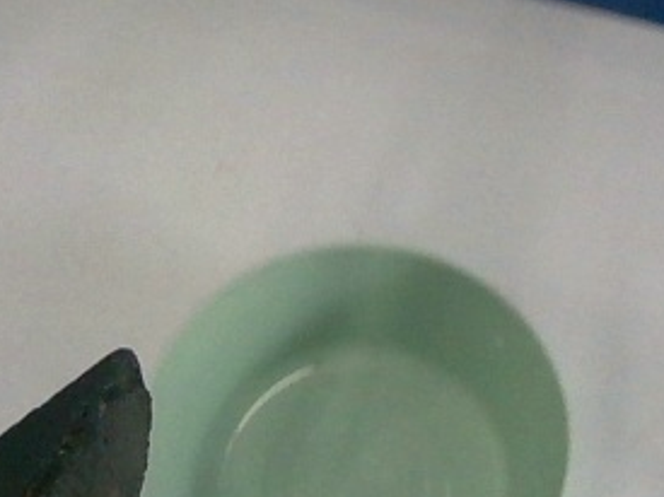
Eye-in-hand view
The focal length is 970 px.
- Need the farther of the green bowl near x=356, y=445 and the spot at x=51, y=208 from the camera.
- The spot at x=51, y=208 is more distant.
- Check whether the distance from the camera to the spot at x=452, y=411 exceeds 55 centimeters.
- no
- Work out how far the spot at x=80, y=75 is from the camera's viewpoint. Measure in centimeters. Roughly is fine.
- It's about 43 centimeters away.
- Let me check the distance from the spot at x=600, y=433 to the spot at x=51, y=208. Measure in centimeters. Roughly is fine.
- I'd say 22 centimeters.
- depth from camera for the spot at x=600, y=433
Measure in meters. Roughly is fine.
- That's 0.33 meters.
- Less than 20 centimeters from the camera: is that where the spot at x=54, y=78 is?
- no
